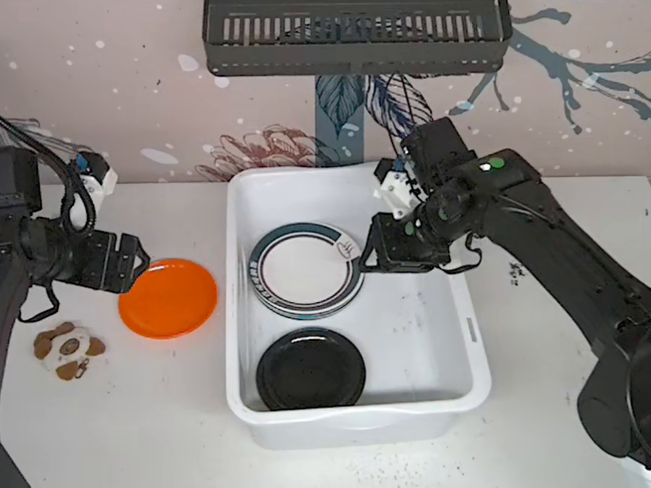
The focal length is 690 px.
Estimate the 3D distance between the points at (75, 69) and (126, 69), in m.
0.079
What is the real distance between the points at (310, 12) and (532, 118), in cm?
45.6
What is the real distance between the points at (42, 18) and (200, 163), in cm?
35.4
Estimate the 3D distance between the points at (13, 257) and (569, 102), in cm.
92.8
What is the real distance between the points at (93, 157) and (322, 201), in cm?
40.3
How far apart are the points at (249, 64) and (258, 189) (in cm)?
19.9
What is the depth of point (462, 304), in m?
0.903
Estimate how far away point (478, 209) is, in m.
0.672
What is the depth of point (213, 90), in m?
1.132
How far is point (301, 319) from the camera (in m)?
1.046
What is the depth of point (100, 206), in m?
0.775
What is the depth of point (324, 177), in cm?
106.6
